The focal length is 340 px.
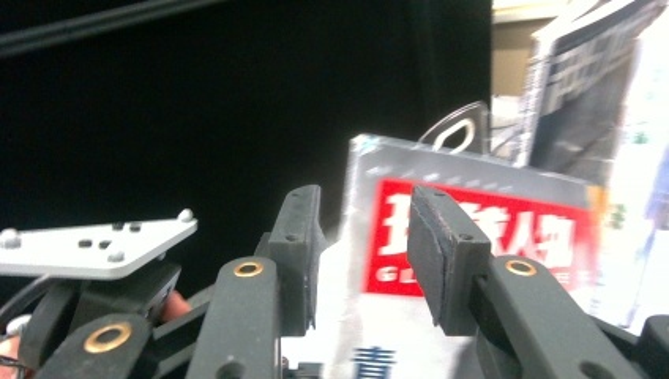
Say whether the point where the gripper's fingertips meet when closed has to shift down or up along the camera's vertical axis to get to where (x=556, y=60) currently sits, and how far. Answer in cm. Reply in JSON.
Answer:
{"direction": "up", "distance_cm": 8.6}

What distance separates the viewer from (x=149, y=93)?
90.9 cm

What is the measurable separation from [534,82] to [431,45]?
4.166 feet

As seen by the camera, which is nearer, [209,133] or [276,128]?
[209,133]

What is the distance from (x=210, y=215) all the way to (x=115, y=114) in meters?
0.392

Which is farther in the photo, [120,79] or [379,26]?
[379,26]

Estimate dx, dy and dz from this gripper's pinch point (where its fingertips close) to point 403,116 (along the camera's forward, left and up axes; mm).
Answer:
(1345, -285, 319)

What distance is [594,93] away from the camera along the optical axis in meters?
0.256

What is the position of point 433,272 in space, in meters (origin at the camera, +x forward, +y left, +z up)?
(0.084, -0.024, -0.020)

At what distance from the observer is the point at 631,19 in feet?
0.781

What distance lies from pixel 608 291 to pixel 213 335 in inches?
11.61

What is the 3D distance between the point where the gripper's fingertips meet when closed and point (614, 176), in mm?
186

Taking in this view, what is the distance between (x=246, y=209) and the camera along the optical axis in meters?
1.173

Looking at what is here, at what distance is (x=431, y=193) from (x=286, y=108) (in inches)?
43.41

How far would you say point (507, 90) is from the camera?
5.514 ft

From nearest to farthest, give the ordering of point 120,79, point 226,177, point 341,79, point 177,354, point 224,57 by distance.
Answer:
point 177,354
point 120,79
point 224,57
point 226,177
point 341,79

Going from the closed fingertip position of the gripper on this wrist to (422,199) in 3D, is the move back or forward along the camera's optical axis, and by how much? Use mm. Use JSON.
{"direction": "back", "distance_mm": 17}

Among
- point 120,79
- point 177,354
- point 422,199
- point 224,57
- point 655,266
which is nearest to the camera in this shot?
point 177,354

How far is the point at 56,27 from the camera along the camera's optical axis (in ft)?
2.556

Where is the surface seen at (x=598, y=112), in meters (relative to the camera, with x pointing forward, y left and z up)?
(0.275, -0.214, 0.062)

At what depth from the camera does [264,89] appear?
1085 mm

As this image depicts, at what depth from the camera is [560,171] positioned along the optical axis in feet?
0.940

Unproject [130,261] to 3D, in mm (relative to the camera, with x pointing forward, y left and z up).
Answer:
(120, 72, -25)

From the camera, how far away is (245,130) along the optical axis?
1086mm

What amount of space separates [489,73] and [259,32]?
870 mm

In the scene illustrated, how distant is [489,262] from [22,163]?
1.073m

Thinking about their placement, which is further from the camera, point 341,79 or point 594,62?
point 341,79
